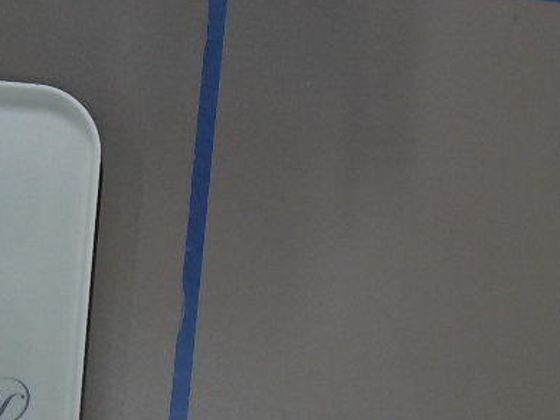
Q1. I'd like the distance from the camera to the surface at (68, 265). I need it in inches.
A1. 14.0 in

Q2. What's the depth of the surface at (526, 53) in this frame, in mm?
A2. 392 mm

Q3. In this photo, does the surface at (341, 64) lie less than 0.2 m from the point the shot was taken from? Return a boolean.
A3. false

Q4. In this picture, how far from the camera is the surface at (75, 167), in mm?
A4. 356 mm

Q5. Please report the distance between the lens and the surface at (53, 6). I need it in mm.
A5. 359 mm

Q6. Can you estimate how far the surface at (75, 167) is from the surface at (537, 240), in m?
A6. 0.262 m

